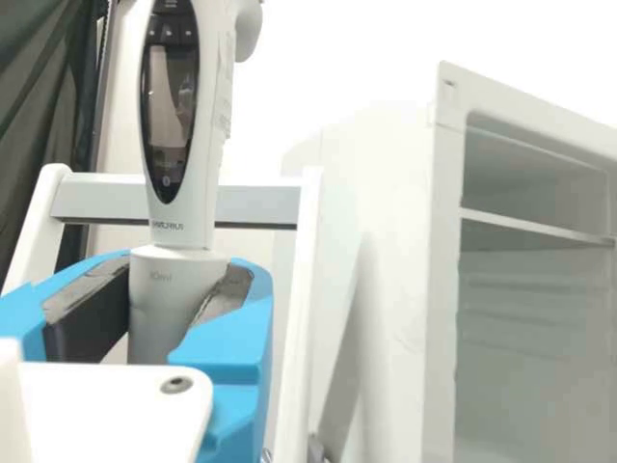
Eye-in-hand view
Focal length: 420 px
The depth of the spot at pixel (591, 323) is 20 inches.
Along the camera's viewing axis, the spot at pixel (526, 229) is 17 inches out.
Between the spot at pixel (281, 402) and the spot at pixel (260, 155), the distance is 38 inches.
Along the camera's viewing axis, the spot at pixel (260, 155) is 48 inches out.
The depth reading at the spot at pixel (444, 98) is 14 inches.
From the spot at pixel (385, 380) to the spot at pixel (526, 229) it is 8 inches.
